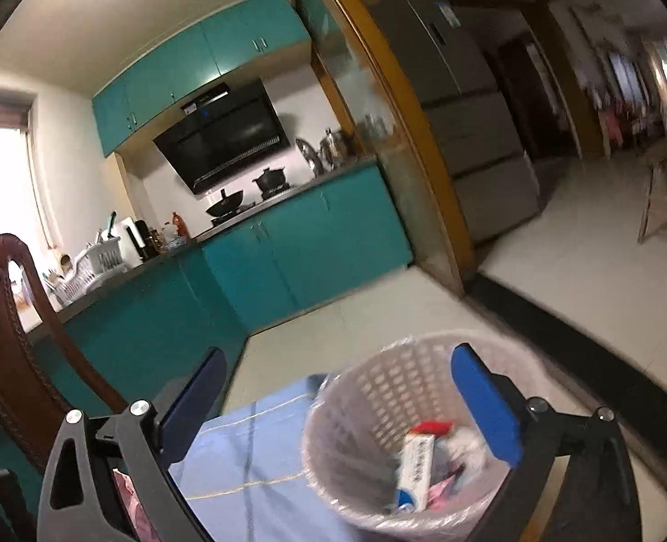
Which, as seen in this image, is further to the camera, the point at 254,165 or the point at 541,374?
the point at 254,165

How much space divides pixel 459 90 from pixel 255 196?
5.388 feet

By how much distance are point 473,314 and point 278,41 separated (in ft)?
6.88

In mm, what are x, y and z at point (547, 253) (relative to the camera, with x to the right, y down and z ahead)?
(1140, -90, 1167)

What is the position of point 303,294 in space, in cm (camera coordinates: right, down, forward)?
(-20.0, 15.9, 185.7)

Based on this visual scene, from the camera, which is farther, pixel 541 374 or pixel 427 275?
pixel 427 275

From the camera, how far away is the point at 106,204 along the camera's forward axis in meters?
1.51

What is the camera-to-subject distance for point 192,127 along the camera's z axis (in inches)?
69.69

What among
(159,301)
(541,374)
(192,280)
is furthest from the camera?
(192,280)

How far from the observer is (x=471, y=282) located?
128.5 cm

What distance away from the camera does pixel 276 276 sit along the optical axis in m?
1.80

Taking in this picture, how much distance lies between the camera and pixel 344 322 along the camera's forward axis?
1.54m

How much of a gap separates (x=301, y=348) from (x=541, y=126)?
358.0 cm

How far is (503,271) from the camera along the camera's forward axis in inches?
48.75

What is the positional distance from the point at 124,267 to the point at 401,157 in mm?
1425

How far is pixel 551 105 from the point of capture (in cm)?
217.2

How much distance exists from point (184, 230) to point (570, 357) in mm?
2445

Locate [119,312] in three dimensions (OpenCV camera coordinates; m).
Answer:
(-0.782, 0.150, 0.792)

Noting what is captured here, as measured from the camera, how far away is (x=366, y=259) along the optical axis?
6.015 feet

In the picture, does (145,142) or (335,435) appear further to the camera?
(145,142)

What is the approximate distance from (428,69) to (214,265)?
1865mm

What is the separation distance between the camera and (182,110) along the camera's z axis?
163.5 cm

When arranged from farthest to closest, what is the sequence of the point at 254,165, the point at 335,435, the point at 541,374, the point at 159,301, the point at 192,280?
the point at 254,165 > the point at 192,280 > the point at 159,301 > the point at 335,435 > the point at 541,374
